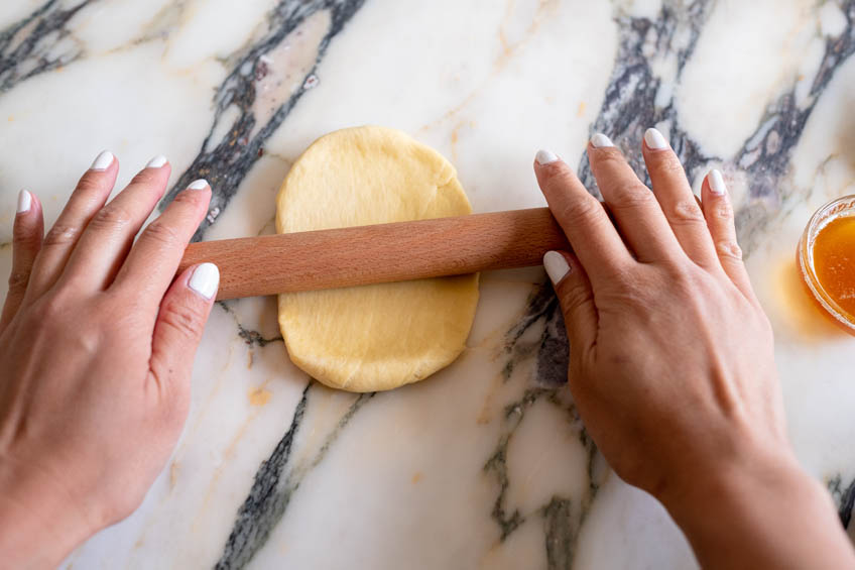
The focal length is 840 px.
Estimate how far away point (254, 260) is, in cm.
43.2
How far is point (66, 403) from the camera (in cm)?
37.3
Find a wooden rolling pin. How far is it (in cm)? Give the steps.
Position in the image: (378, 253)
Opposite edges: (178, 268), (563, 235)
Apparent size = √((563 − 178)² + (268 − 235)²) = 386 px
Physical size ≈ 20.1 cm
Distance from the camera = focal length × physical size / apparent size = 840 × 20.1 / 386 = 43.7 cm
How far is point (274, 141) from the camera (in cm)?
50.9
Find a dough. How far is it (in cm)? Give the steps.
Position in the image: (377, 311)
Opposite edges: (365, 127), (381, 389)
Apparent size = √((381 − 365)² + (389 − 127)²) = 262 px
Physical size ≈ 14.4 cm
Distance from the camera = focal length × physical size / apparent size = 840 × 14.4 / 262 = 46.2 cm
